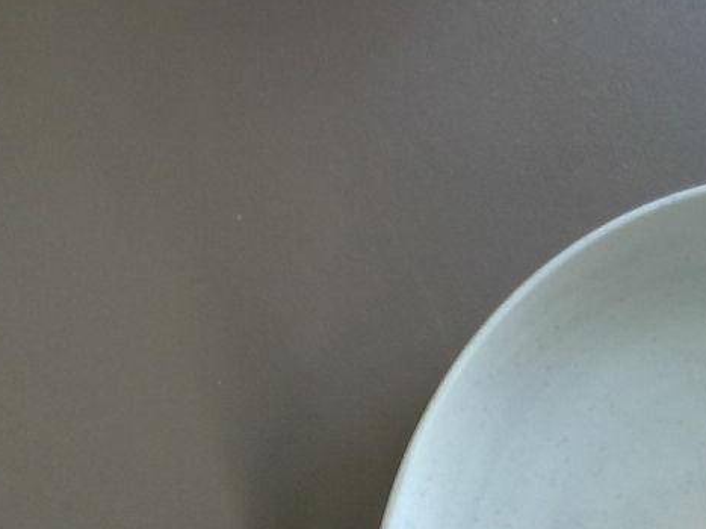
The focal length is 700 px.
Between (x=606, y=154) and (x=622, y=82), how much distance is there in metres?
0.022

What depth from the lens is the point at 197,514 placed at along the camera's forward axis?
0.165m

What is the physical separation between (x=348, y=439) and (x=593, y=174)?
3.76 inches

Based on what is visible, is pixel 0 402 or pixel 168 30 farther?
pixel 168 30

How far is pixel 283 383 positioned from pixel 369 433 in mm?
25

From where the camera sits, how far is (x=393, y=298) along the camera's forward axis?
0.588 feet

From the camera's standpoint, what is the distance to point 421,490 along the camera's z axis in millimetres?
157

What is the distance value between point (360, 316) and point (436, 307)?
0.064 feet

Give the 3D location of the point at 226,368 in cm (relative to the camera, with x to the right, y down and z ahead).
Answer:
(-3.1, 2.6, 17.3)

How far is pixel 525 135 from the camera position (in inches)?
7.53

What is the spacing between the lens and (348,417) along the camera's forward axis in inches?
6.78

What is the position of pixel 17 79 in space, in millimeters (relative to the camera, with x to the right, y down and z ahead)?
(-87, -48, 185)

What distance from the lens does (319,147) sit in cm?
18.6

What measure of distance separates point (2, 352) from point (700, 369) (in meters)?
0.173

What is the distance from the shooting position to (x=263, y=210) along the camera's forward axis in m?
0.182

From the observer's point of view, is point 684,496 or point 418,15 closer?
point 684,496

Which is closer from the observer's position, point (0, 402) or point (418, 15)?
point (0, 402)

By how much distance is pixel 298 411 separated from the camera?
0.172 meters

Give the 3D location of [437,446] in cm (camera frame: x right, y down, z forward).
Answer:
(1.9, 4.2, 15.9)

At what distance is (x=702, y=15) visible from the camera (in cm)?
20.3

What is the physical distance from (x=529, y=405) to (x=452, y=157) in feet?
0.221
